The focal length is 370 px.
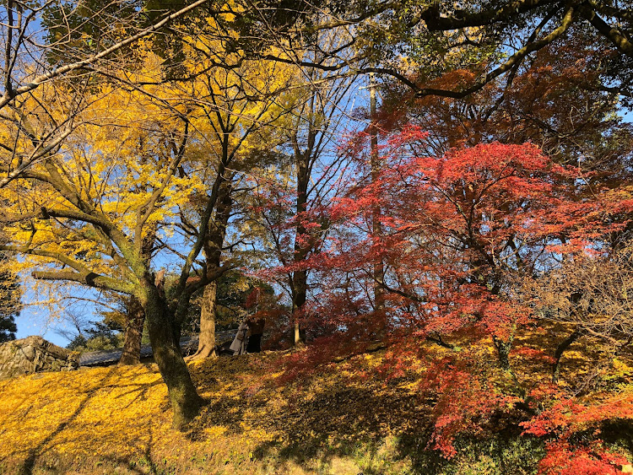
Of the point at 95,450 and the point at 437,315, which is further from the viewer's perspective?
the point at 95,450

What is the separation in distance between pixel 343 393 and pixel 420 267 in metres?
3.65

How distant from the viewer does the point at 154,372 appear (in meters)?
10.7

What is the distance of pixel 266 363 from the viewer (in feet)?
33.0

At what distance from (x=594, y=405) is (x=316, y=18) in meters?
5.49

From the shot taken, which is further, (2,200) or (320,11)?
(2,200)

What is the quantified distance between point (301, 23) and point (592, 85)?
532 cm

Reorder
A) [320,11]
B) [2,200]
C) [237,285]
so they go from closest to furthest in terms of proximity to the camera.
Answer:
[320,11] → [2,200] → [237,285]

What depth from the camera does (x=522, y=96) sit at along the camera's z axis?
23.8 feet

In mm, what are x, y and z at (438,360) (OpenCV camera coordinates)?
(1763, 1781, 5363)

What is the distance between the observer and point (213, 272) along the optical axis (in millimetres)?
8312

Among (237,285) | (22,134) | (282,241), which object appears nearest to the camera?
(22,134)

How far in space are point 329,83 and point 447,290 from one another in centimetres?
575

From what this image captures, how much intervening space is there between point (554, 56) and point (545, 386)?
19.4 ft

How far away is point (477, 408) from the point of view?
463cm

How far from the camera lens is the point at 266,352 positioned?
1100cm

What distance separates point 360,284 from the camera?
7391 mm

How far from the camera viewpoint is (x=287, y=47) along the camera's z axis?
3146 millimetres

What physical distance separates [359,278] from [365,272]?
81 cm

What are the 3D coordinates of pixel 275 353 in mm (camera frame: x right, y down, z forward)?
(-1182, 3340, 10719)

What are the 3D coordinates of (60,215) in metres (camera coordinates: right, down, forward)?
(-4.47, -0.38, 6.48)

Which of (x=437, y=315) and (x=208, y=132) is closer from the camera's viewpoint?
(x=437, y=315)

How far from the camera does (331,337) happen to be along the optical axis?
718cm
